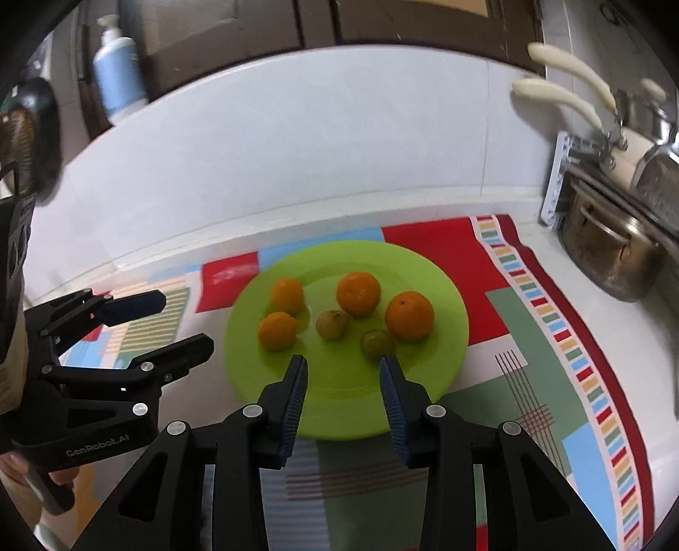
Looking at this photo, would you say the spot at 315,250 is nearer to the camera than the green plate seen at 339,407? no
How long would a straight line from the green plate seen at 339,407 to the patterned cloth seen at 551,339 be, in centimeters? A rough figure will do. approximately 21 cm
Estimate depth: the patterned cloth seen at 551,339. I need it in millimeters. approximately 189 mm
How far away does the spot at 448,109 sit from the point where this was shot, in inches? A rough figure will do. approximately 9 in
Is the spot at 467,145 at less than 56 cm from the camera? yes
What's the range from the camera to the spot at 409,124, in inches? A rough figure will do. approximately 10 in
